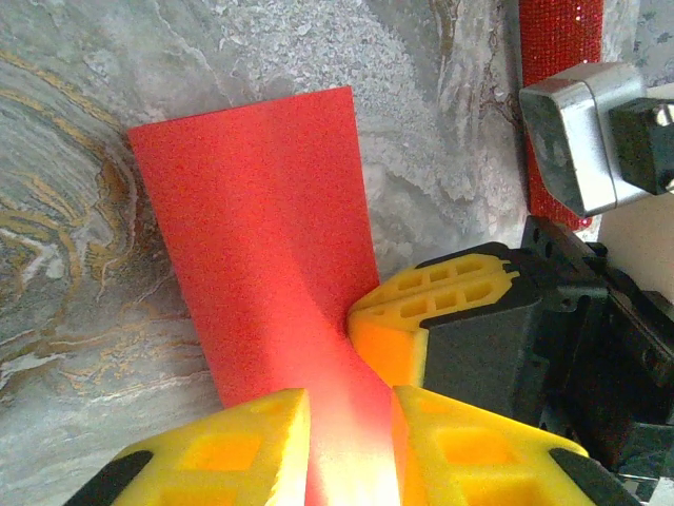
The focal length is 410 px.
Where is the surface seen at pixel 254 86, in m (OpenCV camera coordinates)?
(-0.026, -0.049, 0.122)

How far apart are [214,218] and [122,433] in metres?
0.063

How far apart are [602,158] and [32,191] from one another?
146 millimetres

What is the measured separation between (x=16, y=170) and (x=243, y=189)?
0.169ft

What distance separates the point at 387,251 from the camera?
0.182m

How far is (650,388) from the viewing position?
0.115 metres

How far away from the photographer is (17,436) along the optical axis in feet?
0.304

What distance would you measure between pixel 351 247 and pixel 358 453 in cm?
9.6

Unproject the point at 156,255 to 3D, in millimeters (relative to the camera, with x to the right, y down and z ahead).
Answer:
(-49, 1, 109)

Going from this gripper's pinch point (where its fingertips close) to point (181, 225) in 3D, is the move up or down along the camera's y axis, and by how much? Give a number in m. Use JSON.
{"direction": "up", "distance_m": 0.043}

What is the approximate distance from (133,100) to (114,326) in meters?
0.056

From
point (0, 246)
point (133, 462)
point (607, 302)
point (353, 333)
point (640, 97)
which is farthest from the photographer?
point (353, 333)

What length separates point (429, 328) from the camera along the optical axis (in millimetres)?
135

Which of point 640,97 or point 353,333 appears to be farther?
point 353,333

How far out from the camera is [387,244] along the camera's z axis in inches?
7.15

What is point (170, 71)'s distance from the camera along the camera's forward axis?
10.4 cm

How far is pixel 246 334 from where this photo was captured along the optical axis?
12.8 centimetres

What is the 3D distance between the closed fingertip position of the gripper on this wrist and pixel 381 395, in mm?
102

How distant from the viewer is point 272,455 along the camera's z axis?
2.45 inches

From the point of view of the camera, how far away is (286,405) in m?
0.080

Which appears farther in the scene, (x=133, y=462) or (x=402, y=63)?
(x=402, y=63)

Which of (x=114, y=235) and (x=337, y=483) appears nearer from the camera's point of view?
(x=114, y=235)

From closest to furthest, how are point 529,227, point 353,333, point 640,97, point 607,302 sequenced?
1. point 640,97
2. point 607,302
3. point 353,333
4. point 529,227

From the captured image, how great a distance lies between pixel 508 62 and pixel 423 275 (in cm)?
15.1

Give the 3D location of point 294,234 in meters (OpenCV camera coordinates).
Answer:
(-0.016, -0.006, 0.136)

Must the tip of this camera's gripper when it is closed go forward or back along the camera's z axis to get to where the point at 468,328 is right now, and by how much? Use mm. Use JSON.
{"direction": "forward", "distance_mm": 40}

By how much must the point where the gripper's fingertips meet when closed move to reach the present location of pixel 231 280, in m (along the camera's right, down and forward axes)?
(-0.034, -0.027, 0.028)
